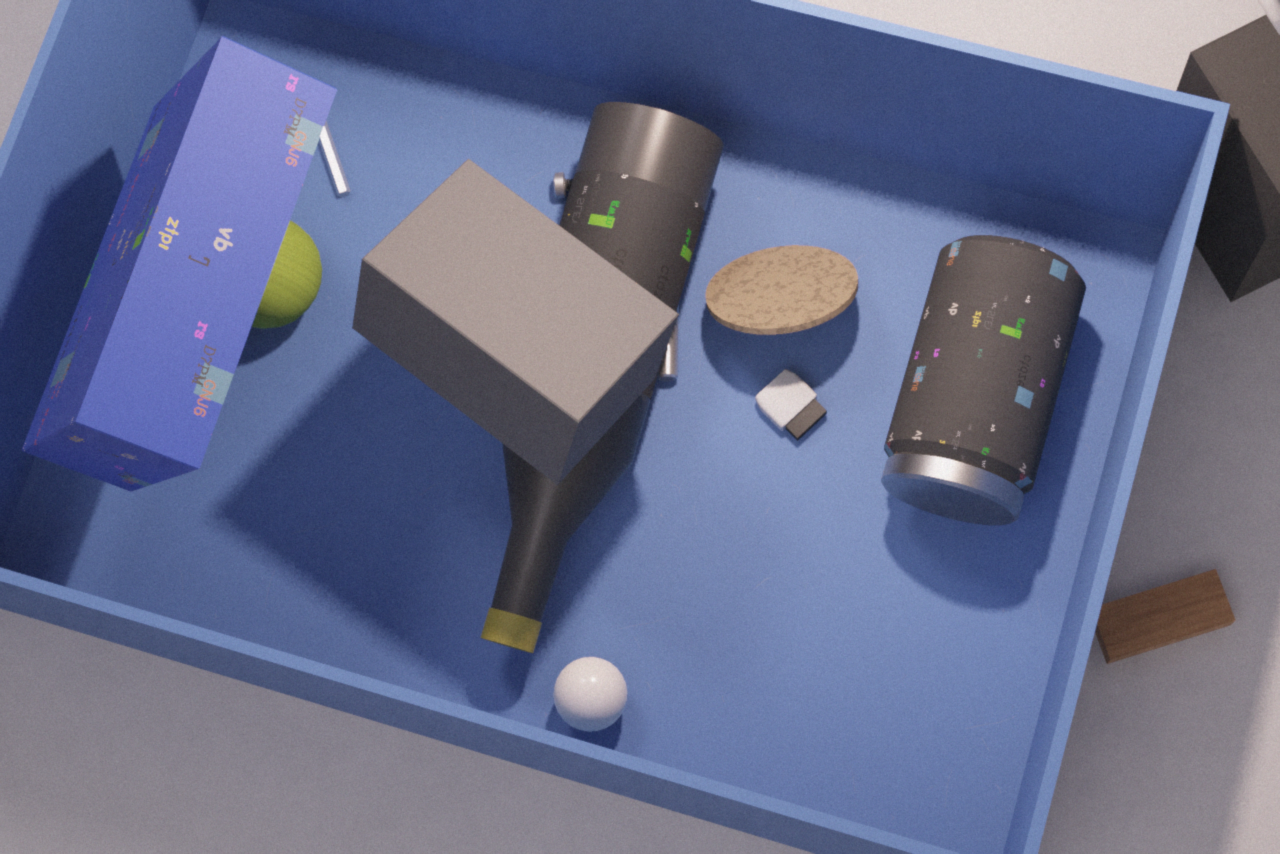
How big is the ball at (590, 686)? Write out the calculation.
Physical size ≈ 3.9 cm
Edges: (590, 657), (590, 730)
Apparent size = 730 − 657 = 73 px
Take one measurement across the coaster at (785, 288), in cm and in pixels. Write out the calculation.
Physical size ≈ 8.5 cm
Edges: (706, 302), (857, 277)
Apparent size = √((857 − 706)² + (302 − 277)²) = 153 px
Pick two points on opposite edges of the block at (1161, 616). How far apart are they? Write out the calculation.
Physical size ≈ 3.1 cm
Edges: (1153, 588), (1170, 643)
Apparent size = √((1170 − 1153)² + (643 − 588)²) = 58 px
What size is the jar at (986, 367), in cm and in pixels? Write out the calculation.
Physical size ≈ 15.4 cm
Edges: (944, 516), (1023, 241)
Apparent size = √((1023 − 944)² + (516 − 241)²) = 286 px
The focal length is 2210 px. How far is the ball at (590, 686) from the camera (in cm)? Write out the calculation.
Depth = focal length × physical size / apparent size = 2210 × 3.9 / 73 = 118.1 cm
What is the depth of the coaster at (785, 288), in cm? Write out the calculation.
Depth = focal length × physical size / apparent size = 2210 × 8.5 / 153 = 122.8 cm
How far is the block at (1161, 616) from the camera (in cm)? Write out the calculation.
Depth = focal length × physical size / apparent size = 2210 × 3.1 / 58 = 118.1 cm
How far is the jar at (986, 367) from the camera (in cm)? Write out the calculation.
Depth = focal length × physical size / apparent size = 2210 × 15.4 / 286 = 119.0 cm
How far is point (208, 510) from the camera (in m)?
1.262
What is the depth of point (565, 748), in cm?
104.2
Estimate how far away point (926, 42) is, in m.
1.123
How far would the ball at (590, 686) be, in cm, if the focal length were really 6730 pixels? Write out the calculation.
Depth = focal length × physical size / apparent size = 6730 × 3.9 / 73 = 359.5 cm
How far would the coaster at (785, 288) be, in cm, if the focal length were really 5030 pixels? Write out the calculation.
Depth = focal length × physical size / apparent size = 5030 × 8.5 / 153 = 279.4 cm
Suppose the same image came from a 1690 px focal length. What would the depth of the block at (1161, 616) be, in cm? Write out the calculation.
Depth = focal length × physical size / apparent size = 1690 × 3.1 / 58 = 90.3 cm
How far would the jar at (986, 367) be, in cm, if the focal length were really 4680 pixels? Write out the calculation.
Depth = focal length × physical size / apparent size = 4680 × 15.4 / 286 = 252.0 cm
